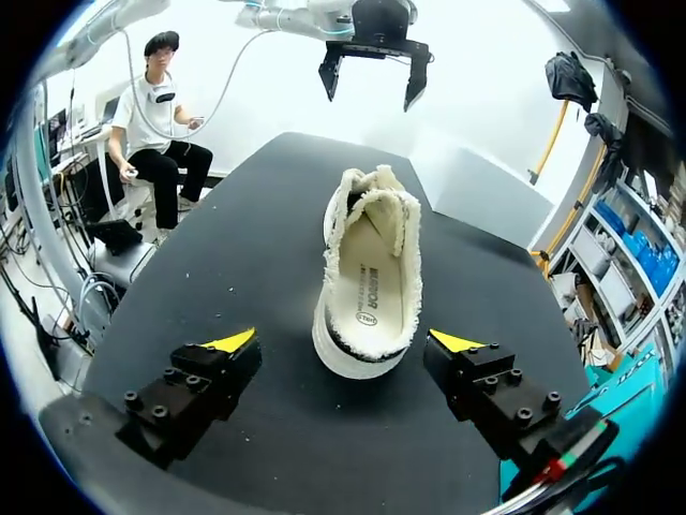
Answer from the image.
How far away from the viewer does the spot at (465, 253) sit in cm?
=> 32.8 centimeters
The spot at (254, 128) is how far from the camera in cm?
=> 131.3 centimeters
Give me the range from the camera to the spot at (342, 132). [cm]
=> 134.8 centimeters
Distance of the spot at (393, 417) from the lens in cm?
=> 13.5 centimeters
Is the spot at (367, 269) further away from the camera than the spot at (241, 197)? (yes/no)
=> No
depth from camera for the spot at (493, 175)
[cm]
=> 33.6 centimeters
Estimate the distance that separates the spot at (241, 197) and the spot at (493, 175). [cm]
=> 43.6 centimeters
